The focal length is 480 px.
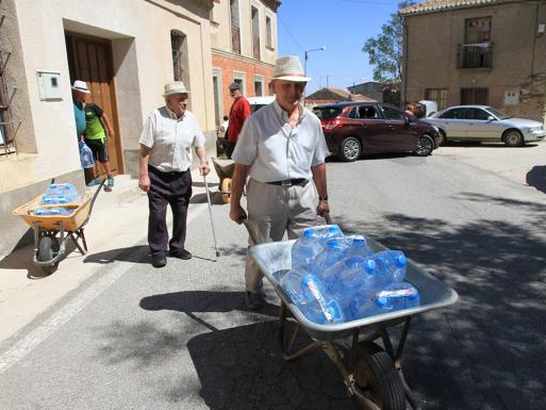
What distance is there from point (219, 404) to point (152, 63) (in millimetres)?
8345

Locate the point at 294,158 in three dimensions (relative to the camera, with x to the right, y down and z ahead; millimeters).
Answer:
(150, -329, 3407)

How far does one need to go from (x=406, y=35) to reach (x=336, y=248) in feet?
83.2

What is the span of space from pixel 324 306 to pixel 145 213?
564 cm

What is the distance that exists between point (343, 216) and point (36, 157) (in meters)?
4.19

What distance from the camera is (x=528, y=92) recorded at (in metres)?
22.5

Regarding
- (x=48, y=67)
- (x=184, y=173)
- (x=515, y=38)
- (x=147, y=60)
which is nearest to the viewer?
(x=184, y=173)

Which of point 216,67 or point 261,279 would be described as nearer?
point 261,279

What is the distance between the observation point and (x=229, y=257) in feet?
17.5

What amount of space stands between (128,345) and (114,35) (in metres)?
6.85

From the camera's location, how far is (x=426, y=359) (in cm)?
316

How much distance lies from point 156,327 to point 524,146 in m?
17.0

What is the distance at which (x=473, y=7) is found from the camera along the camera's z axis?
23.4m

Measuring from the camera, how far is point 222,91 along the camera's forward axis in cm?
1908

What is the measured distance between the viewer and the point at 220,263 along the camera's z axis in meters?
5.14

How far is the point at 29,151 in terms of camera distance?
638 centimetres

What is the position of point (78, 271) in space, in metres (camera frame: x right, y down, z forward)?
(-1.99, 0.68, 5.04)

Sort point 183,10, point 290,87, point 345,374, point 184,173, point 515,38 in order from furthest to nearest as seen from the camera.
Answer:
1. point 515,38
2. point 183,10
3. point 184,173
4. point 290,87
5. point 345,374

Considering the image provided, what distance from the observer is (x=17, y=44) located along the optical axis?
6.06 metres

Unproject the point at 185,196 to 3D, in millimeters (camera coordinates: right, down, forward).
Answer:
(-937, -91, 5252)

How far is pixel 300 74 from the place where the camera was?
10.7 feet

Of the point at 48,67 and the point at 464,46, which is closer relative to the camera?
the point at 48,67

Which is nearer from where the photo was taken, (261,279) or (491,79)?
(261,279)
